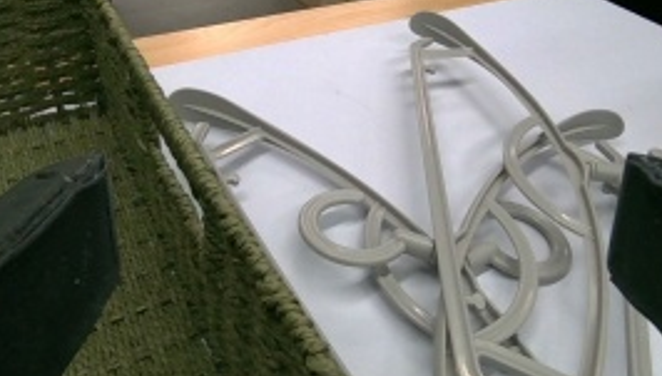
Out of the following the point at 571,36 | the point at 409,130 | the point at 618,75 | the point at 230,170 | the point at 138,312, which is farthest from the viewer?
the point at 571,36

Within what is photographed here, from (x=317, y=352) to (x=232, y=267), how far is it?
0.161 feet

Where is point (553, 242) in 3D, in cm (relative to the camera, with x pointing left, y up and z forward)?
(-13.9, -3.4, 34.7)

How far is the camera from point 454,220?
35.3 centimetres

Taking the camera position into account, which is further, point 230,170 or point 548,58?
point 548,58

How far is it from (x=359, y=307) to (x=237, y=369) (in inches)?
3.74

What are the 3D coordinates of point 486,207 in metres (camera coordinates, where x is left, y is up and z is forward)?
(-0.102, -0.012, 0.361)

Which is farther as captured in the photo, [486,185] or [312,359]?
[486,185]

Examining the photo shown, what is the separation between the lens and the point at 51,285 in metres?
0.072

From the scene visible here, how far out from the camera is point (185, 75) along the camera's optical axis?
1.459 ft

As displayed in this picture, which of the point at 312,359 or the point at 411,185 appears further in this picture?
the point at 411,185

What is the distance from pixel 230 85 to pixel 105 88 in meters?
0.113

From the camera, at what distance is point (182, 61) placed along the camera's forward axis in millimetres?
475

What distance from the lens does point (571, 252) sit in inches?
13.40

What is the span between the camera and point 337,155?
1.275ft

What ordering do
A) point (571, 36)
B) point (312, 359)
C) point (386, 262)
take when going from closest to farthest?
point (312, 359), point (386, 262), point (571, 36)

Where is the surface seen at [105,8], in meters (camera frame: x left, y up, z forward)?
(0.117, 0.093, 0.269)

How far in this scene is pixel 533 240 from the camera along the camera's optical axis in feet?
1.144

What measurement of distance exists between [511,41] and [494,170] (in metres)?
0.229

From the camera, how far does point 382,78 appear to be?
476 millimetres

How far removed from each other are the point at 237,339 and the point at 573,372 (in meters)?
0.180

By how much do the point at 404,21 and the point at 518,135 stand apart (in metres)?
0.227

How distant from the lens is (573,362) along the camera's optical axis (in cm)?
28.6
